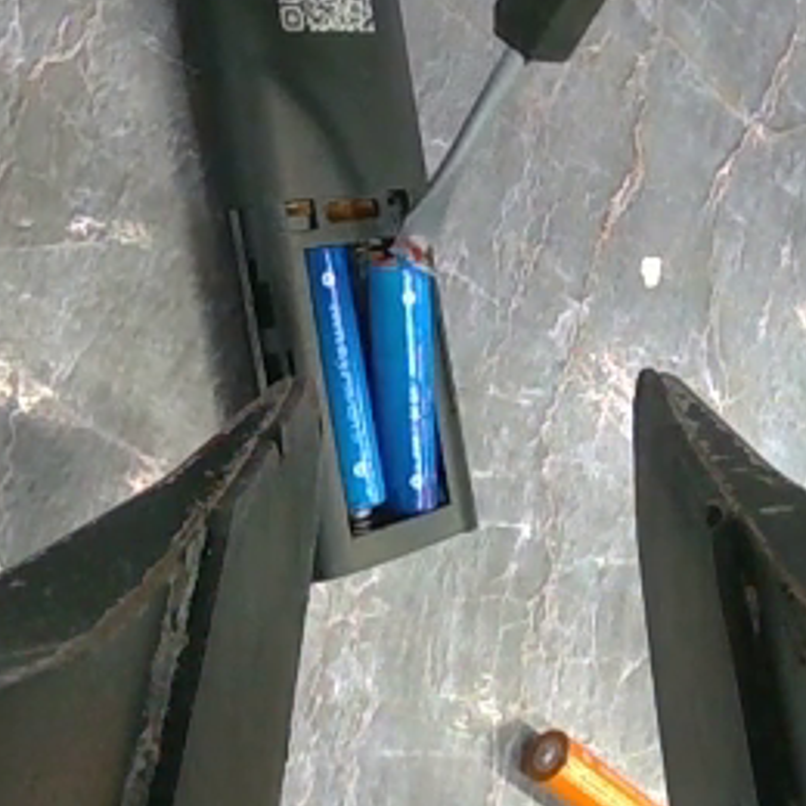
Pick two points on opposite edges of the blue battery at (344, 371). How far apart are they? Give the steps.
True span ≈ 4.4 cm
Endpoints: (326, 250), (366, 519)
Span in the image = √((366 - 326)² + (519 - 250)²) = 272 px
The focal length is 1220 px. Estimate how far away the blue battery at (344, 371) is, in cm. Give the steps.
Distance from the camera = focal length · true span / span in the image = 1220 · 4.4 / 272 = 19.7 cm
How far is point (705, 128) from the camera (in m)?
0.285
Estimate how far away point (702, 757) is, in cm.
10.4
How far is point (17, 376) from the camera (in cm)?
17.2
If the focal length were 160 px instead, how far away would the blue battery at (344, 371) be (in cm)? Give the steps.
Distance from the camera = focal length · true span / span in the image = 160 · 4.4 / 272 = 2.6 cm
